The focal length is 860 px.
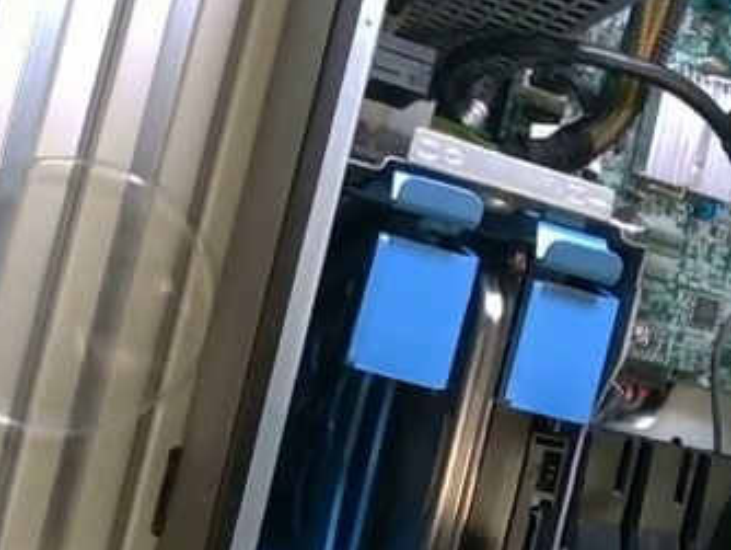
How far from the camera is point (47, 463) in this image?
306mm

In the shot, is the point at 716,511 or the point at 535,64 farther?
the point at 535,64

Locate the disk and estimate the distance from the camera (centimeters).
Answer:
(565, 353), 17.1 centimeters

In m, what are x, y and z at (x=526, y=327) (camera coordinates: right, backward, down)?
(0.032, -0.169, 0.010)

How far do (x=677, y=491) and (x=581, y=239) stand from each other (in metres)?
0.114

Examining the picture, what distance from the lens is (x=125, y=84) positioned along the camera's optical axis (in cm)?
31.4

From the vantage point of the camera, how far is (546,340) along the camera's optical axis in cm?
17.0

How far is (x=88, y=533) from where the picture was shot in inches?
12.13

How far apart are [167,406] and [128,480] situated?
0.030 m

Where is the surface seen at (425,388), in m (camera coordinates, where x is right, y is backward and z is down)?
(0.013, -0.182, 0.024)

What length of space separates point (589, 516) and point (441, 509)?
84 millimetres

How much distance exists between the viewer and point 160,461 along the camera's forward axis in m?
0.313

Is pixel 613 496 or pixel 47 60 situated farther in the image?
pixel 47 60

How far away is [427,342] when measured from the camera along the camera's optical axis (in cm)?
16.5

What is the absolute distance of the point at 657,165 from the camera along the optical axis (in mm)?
319

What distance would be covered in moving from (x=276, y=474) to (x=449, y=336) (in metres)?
0.060

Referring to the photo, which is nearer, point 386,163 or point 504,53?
point 386,163

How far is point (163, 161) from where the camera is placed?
316mm
